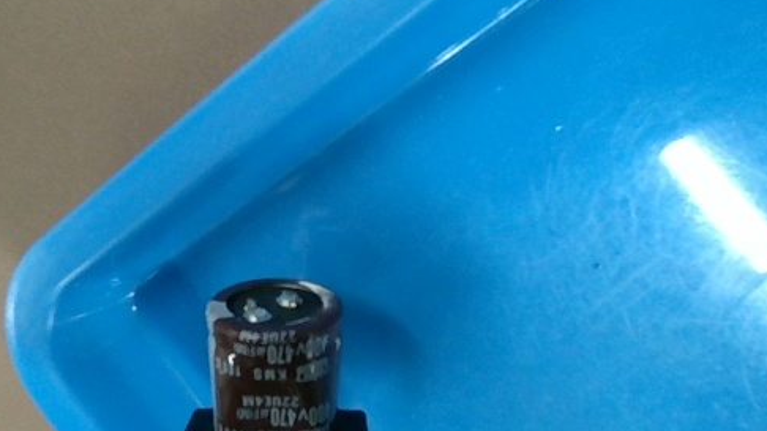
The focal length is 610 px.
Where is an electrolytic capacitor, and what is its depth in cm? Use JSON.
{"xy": [275, 420], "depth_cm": 13.0}
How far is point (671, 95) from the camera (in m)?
0.134
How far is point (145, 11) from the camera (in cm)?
16.3
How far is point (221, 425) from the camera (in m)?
0.136
